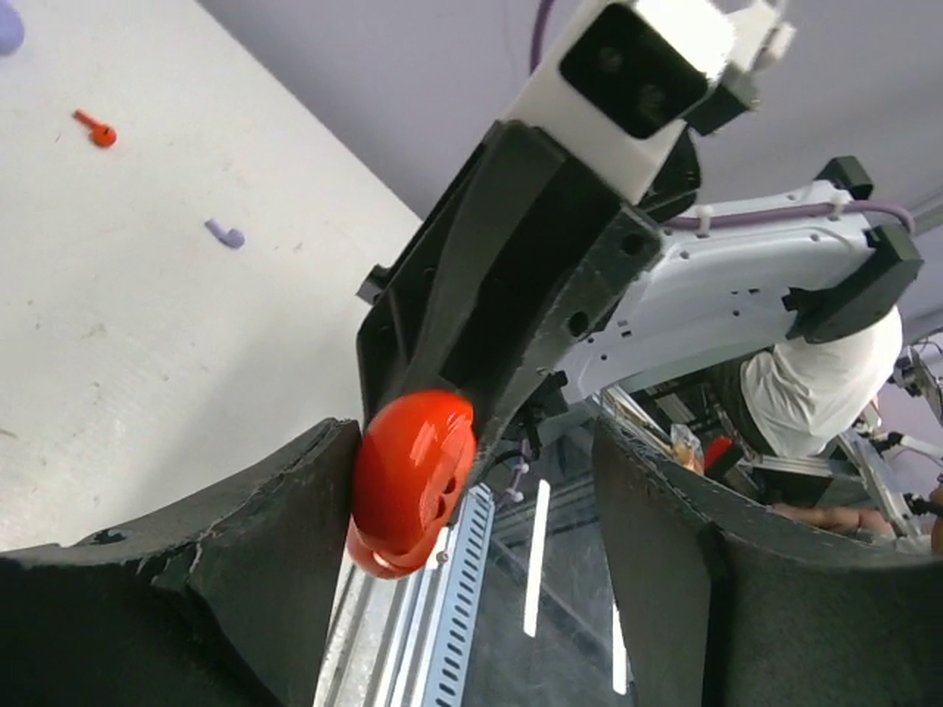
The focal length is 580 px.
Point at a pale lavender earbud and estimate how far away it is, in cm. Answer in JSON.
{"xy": [224, 233], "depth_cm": 48.5}
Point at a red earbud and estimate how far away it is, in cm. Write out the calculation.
Pixel: (97, 130)
Edges: (80, 123), (115, 142)
Span in the image = √((115 − 80)² + (142 − 123)²) = 40 px
Physical span ≈ 3.0 cm
Depth = focal length × physical span ÷ span in the image = 580 × 3.0 ÷ 40 = 43.5 cm
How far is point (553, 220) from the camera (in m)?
0.206
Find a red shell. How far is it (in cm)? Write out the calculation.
Pixel: (413, 475)
Edges: (370, 571), (442, 391)
Span in the image = √((442 − 370)² + (571 − 391)²) = 194 px
Physical span ≈ 5.0 cm
Depth = focal length × physical span ÷ span in the image = 580 × 5.0 ÷ 194 = 14.9 cm
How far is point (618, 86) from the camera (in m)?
0.188
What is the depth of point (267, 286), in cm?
49.7
